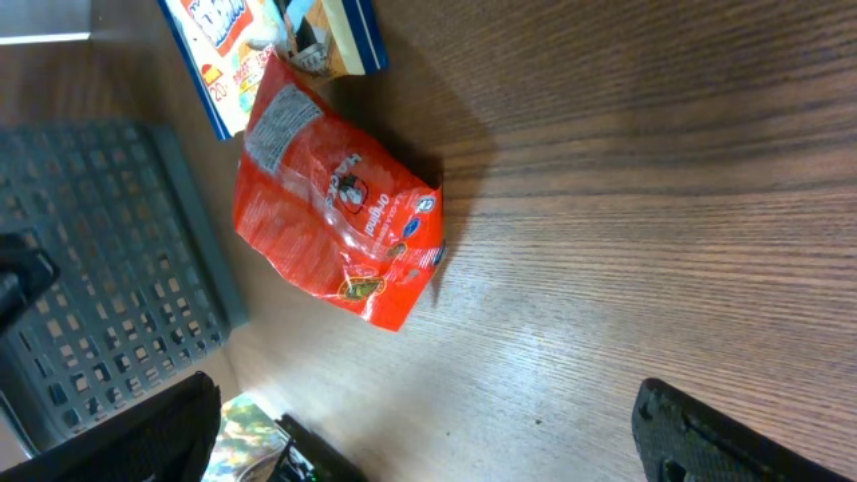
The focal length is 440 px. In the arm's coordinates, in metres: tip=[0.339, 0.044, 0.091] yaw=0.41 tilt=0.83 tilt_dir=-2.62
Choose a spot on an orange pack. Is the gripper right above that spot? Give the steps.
Orange pack: at (338, 213)
Where the gripper would land: (636, 243)
Offset right in the picture ≈ -0.126 m
Offset up in the picture ≈ -0.018 m (as if seen from straight overhead; perspective puts the point's pixel above the landing spot)
Picture right, in the arm's axes = (cos(yaw), sin(yaw)) = (cos(0.41), sin(0.41)) = (0.917, 0.399)
Picture up, in the arm's axes = (-sin(yaw), cos(yaw)) = (-0.399, 0.917)
Move = offset right × picture right + offset up × picture up = -0.126 × (0.917, 0.399) + (-0.018) × (-0.399, 0.917) = (-0.108, -0.067) m
Goal = tip + move = (0.339, 0.044) + (-0.108, -0.067) = (0.231, -0.023) m
Length of the move = √((-0.108)² + (-0.067)²) = 0.127 m
Lined up (within 0.02 m)? 0.127 ≥ 0.02, so no
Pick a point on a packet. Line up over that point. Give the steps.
Packet: at (230, 32)
Where the gripper would land: (636, 243)
Offset right in the picture ≈ -0.256 m
Offset up in the picture ≈ 0.058 m
Picture right, in the arm's axes = (cos(yaw), sin(yaw)) = (cos(0.41), sin(0.41)) = (0.917, 0.399)
Picture up, in the arm's axes = (-sin(yaw), cos(yaw)) = (-0.399, 0.917)
Move = offset right × picture right + offset up × picture up = -0.256 × (0.917, 0.399) + 0.058 × (-0.399, 0.917) = (-0.258, -0.049) m
Goal = tip + move = (0.339, 0.044) + (-0.258, -0.049) = (0.081, -0.005) m
Length of the move = √((-0.258)² + (-0.049)²) = 0.263 m
Already lined up (within 0.02 m)? 0.263 ≥ 0.02, so no
